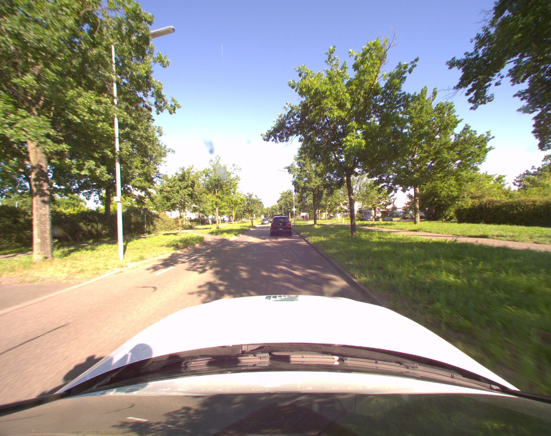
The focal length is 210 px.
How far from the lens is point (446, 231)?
11.9 meters

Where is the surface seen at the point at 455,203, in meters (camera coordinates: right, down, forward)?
(22.63, -1.63, 26.51)

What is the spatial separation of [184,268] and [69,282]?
298cm

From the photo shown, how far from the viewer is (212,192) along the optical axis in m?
25.9

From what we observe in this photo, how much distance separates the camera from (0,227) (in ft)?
38.1

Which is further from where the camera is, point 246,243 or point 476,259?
point 246,243

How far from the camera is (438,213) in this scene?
2764 centimetres

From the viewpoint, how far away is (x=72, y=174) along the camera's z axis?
26.4 feet

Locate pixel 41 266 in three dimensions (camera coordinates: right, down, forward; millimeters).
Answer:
(-7691, 1580, 6662)

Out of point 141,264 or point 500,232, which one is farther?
point 500,232

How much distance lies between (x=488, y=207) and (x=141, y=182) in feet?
105

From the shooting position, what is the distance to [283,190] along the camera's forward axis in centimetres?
7990

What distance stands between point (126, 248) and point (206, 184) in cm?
1542

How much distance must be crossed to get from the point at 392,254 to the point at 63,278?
391 inches

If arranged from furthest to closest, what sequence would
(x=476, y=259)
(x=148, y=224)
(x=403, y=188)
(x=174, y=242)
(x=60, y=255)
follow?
(x=148, y=224)
(x=403, y=188)
(x=174, y=242)
(x=60, y=255)
(x=476, y=259)

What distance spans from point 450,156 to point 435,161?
125 inches

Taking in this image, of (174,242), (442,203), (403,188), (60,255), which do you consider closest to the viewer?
(60,255)

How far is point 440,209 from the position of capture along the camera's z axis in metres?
27.0

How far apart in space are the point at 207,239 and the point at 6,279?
10.2m

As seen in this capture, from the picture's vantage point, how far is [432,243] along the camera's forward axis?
24.6 feet

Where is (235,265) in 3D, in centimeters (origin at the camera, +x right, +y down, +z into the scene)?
(-145, 158, 673)

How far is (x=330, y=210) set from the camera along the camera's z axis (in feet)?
221

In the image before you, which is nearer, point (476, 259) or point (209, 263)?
point (476, 259)
